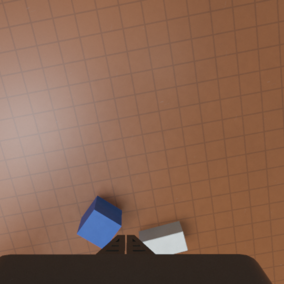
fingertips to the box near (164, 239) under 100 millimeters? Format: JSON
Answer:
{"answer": false}
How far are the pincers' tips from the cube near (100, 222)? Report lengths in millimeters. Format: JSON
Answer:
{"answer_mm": 256}
